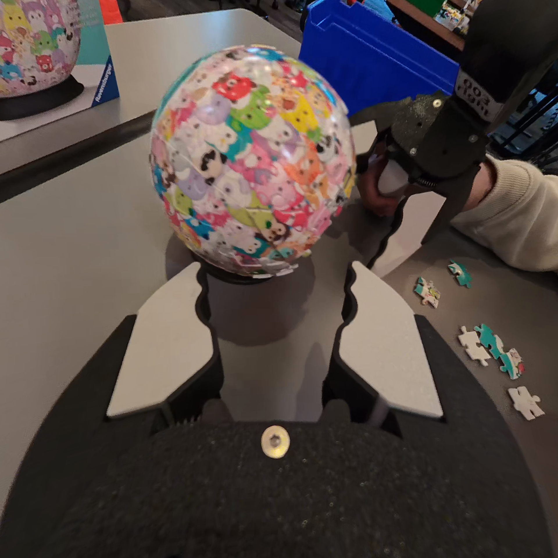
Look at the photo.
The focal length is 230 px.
Along the viewing direction, how far away is the table seen at x=75, y=241?
0.170 meters
between the blue bin seen at x=371, y=60 and the puzzle ball seen at x=250, y=160 which is further from camera
The blue bin
Taking point x=188, y=88 as the reference, how far behind it is point x=470, y=162 in depth?
0.076 meters
